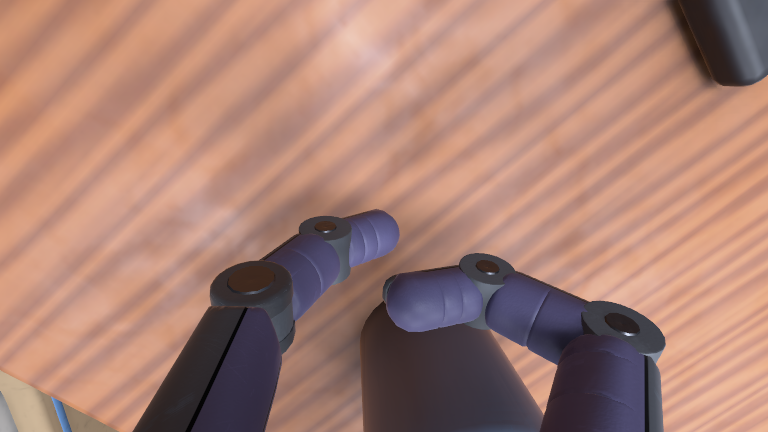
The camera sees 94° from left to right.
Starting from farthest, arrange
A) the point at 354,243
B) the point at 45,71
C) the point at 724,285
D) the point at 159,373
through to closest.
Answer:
the point at 724,285, the point at 159,373, the point at 45,71, the point at 354,243

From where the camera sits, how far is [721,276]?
22.8cm

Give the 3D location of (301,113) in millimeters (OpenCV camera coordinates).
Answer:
(-38, -47, 165)

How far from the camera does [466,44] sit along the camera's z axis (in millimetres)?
162

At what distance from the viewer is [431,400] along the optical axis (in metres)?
0.133

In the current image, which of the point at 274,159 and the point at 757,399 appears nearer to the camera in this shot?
the point at 274,159

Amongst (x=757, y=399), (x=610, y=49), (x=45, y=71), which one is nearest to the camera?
(x=45, y=71)

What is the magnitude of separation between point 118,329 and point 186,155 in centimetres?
10.6

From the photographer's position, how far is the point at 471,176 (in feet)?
0.607

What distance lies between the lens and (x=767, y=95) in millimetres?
188

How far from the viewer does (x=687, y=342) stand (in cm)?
24.6

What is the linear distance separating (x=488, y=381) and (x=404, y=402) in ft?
0.110

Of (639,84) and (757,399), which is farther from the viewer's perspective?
(757,399)

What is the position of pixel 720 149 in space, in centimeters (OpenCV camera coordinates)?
(18.3, -3.6, 19.6)

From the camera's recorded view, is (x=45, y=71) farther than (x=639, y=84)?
No

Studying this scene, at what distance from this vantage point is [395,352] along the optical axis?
16.4 centimetres

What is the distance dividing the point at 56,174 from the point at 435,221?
0.587 feet

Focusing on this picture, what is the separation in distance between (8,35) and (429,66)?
170 millimetres

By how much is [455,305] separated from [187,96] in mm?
143

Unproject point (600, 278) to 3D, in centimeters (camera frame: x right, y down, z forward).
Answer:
(13.1, 3.8, 21.8)

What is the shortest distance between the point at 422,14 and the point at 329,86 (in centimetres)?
5.1

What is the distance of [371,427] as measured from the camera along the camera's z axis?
5.78 inches

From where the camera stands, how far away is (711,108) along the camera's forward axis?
0.187 metres
